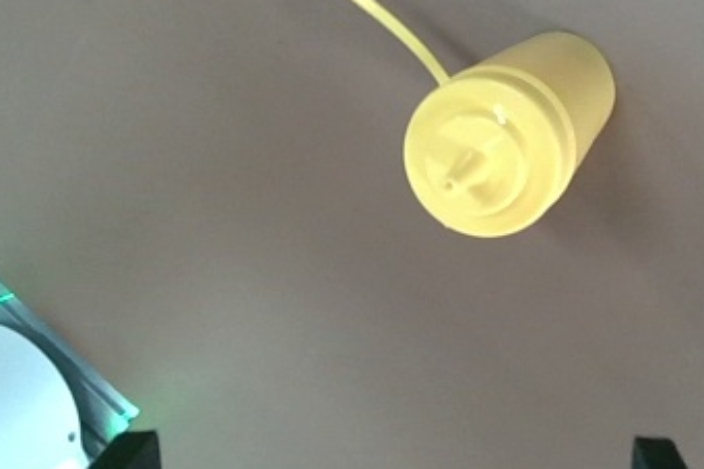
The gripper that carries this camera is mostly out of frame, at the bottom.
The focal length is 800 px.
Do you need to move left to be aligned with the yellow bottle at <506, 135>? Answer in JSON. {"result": false}
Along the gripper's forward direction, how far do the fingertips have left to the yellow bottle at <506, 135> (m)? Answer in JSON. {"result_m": 0.124}
